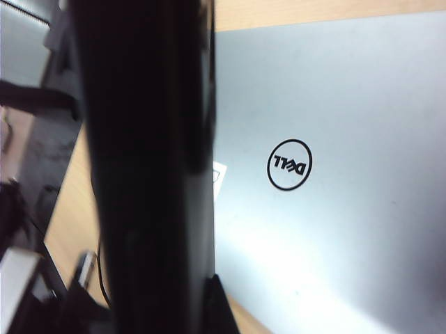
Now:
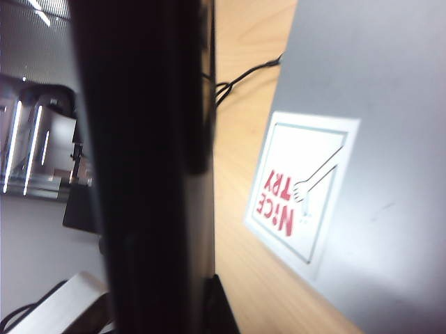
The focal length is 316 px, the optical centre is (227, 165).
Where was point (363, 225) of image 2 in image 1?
[224, 226]
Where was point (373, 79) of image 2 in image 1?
[235, 146]
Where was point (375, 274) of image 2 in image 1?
[228, 252]
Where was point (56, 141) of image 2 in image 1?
out of view
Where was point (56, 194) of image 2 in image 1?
out of view
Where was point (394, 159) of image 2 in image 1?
[241, 192]
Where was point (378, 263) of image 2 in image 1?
[230, 246]
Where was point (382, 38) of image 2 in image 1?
[241, 124]
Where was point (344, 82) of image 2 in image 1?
[221, 142]
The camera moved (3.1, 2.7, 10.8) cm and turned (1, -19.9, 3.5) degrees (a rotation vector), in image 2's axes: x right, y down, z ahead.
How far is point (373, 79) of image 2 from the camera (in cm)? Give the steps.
In image 1: (235, 146)
Lens distortion: small
Corrected for the turn = (235, 146) rotated by (-1, 19.9, -3.5) degrees = (349, 146)
Disparity in y = 146 - 79 = 67 px
Pixels from centre = 146 - 165 = -19 px
Depth = (focal length * move down - pixels from centre * move ahead) / disparity = (316 * 2.7 - (-19) * 10.8) / 67 = (853.2 - (-205.2)) / 67 = 1058.4 / 67 = 15.8 cm
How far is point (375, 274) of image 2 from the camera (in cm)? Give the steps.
In image 1: (228, 252)
Lens distortion: small
Corrected for the turn = (228, 252) rotated by (-1, 19.9, -3.5) degrees = (349, 260)
Disparity in x = 349 - 375 = -26 px
Pixels from centre = 349 - 227 = 122 px
Depth = (focal length * move right - pixels from centre * move ahead) / disparity = (316 * 3.1 - 122 * 10.8) / (-26) = (979.6 - 1317.6) / (-26) = -338 / (-26) = 13.0 cm
